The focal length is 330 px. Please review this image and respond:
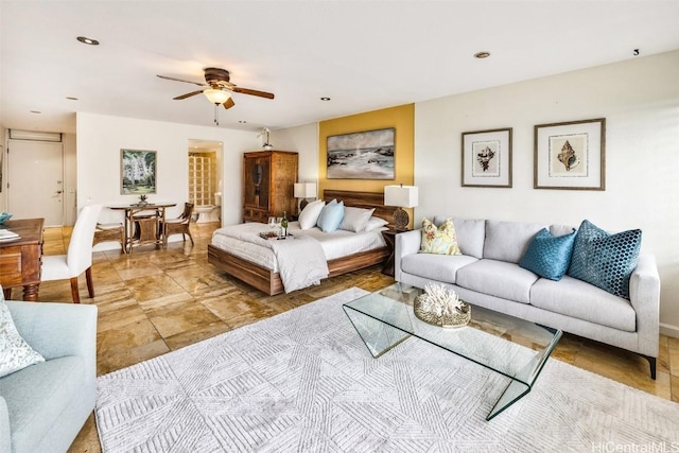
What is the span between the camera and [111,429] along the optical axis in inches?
69.1

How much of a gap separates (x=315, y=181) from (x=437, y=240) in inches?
126

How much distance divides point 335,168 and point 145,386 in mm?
4621

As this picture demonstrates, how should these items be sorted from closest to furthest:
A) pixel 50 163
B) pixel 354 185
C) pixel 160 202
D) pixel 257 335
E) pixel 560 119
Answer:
pixel 257 335 < pixel 560 119 < pixel 354 185 < pixel 160 202 < pixel 50 163

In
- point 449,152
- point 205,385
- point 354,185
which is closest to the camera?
point 205,385

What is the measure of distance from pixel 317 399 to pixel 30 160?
10.2 metres

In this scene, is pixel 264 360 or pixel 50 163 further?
pixel 50 163

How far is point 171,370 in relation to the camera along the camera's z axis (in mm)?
2295

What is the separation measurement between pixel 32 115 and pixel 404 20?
23.0ft

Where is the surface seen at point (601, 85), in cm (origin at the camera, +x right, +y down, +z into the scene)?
(255, -138, 326)

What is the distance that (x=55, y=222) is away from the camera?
888cm

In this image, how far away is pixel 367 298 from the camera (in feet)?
9.19

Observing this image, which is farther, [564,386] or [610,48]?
[610,48]

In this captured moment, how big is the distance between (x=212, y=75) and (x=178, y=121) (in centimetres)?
368

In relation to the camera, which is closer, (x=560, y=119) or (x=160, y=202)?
(x=560, y=119)

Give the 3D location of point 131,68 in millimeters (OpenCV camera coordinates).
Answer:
(-2138, -1621, 3426)

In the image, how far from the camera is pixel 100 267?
16.3 feet

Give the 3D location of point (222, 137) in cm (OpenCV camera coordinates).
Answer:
(-261, -198, 743)

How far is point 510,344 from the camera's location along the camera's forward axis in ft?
6.82

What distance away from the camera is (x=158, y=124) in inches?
259

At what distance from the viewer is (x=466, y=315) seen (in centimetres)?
229

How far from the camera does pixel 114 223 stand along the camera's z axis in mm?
6238

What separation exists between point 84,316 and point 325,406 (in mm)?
1369
